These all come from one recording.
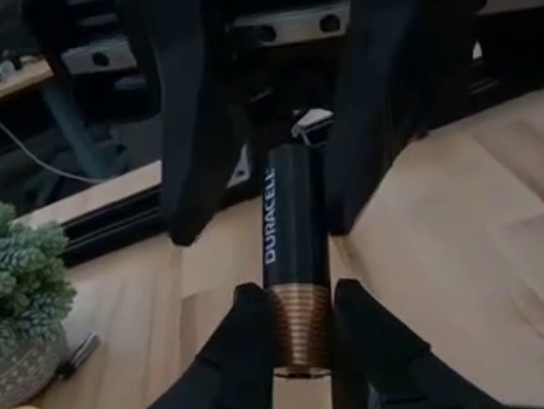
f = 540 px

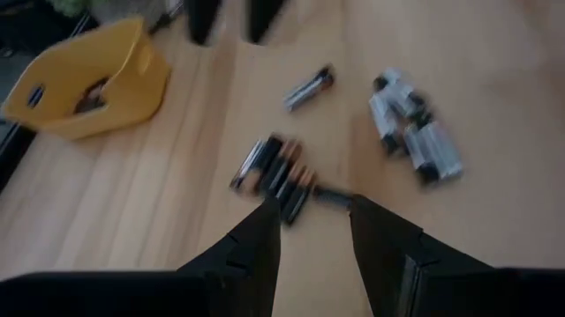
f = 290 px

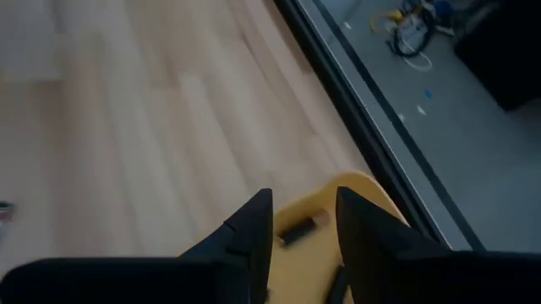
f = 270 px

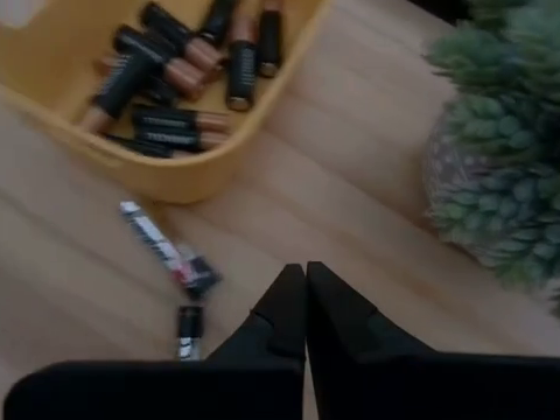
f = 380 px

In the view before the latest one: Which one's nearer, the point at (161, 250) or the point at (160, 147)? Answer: The point at (161, 250)
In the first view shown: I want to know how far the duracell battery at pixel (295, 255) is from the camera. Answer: Approx. 0.105 meters
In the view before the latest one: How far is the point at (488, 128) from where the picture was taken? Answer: Approx. 1.716 meters
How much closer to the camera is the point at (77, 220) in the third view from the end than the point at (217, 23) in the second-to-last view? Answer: 0.063 meters
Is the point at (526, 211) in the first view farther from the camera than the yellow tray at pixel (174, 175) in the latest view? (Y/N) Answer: Y
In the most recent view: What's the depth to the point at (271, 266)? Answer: Approx. 0.164 meters
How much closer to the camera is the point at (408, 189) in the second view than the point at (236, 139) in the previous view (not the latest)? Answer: 0.082 meters
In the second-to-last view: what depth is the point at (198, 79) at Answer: Approx. 0.279 meters
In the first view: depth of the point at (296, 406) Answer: Approx. 0.315 meters
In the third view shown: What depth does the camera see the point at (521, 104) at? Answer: Approx. 1.761 meters
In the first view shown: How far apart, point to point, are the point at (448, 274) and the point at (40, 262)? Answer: Approx. 0.286 meters
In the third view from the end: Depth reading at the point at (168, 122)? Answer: Approx. 0.287 meters
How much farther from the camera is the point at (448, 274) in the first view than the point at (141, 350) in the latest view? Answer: 0.223 meters
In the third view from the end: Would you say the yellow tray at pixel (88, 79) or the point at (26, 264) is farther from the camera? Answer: The yellow tray at pixel (88, 79)
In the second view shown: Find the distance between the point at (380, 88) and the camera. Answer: Approx. 0.214 meters
